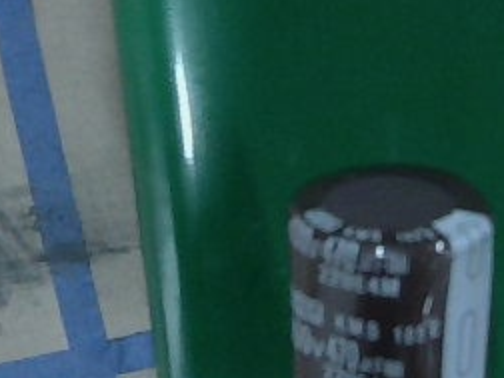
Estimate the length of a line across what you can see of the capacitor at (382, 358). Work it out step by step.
Real size ≈ 2.9 cm
Opposite edges: (295, 358), (485, 358)
Apparent size = 485 − 295 = 190 px
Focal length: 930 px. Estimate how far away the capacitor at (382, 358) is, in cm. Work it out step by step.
Distance from the camera = focal length × real size ÷ apparent size = 930 × 2.9 ÷ 190 = 14.2 cm
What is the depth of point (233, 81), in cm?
16.6
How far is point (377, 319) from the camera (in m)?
0.133
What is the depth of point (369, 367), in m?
0.135
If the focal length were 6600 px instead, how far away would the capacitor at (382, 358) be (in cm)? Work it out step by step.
Distance from the camera = focal length × real size ÷ apparent size = 6600 × 2.9 ÷ 190 = 100.7 cm
